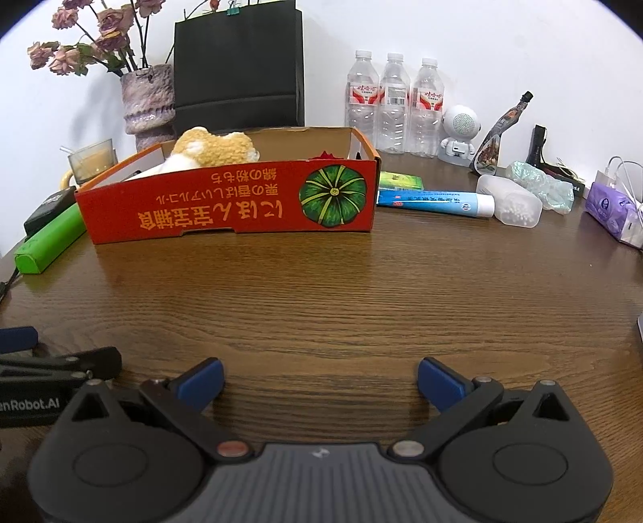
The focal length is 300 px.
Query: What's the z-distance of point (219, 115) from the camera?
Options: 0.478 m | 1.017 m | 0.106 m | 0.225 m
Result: 0.478 m
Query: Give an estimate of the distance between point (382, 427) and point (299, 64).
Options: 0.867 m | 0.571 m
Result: 0.571 m
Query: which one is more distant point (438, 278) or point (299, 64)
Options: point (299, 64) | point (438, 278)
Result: point (299, 64)
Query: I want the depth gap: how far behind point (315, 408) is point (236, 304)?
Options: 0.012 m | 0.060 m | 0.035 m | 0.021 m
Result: 0.060 m
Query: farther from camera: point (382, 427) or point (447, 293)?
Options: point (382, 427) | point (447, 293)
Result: point (447, 293)
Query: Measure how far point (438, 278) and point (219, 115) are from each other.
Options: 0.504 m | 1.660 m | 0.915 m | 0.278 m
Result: 0.504 m
